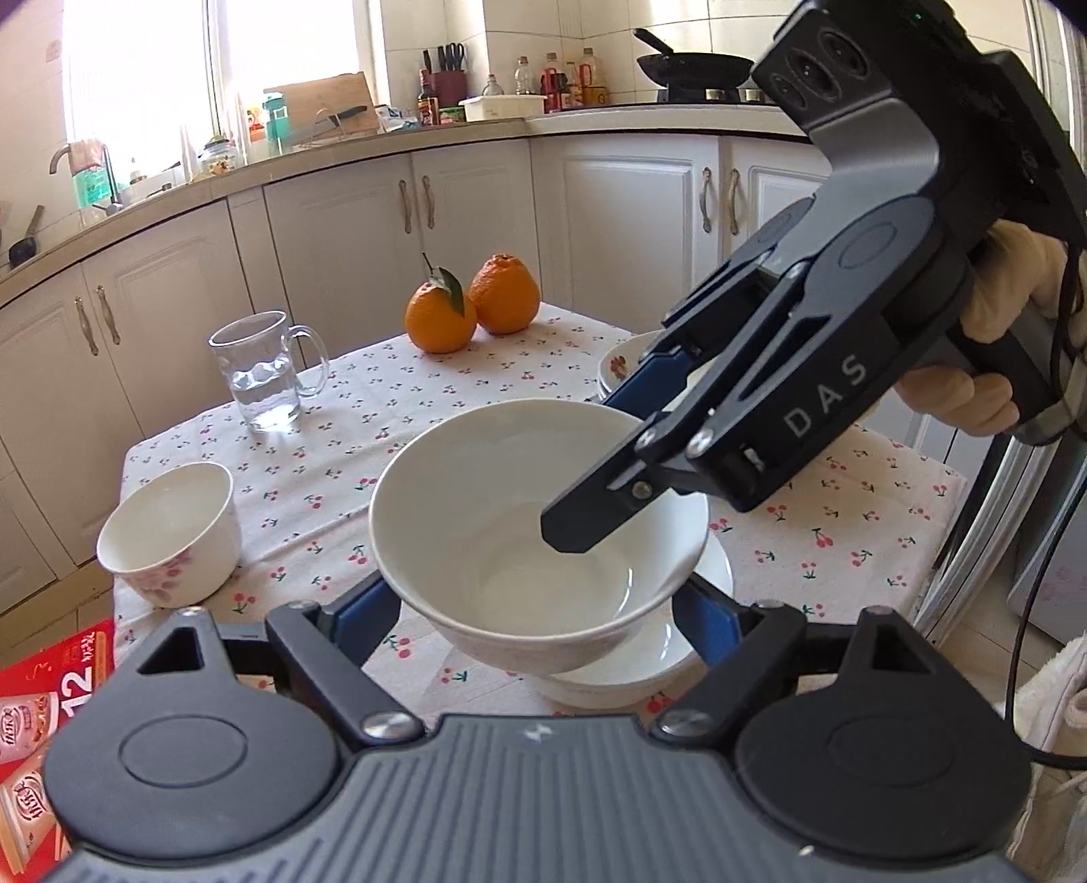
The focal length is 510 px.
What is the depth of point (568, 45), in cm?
134.9
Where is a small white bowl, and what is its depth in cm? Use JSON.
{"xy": [609, 369], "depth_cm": 39.1}
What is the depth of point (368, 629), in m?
0.120
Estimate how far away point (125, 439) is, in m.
0.891
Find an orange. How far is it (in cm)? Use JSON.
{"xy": [503, 293], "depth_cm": 53.8}
